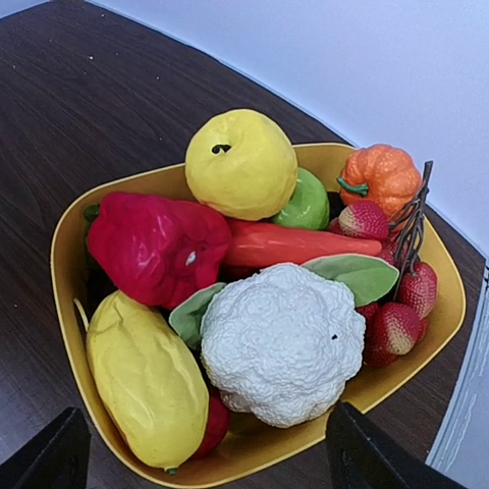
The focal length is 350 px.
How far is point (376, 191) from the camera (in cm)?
26.3
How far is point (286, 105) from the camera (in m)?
0.535
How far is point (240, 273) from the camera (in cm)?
25.1
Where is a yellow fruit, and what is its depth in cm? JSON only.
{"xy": [240, 158], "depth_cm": 20.2}
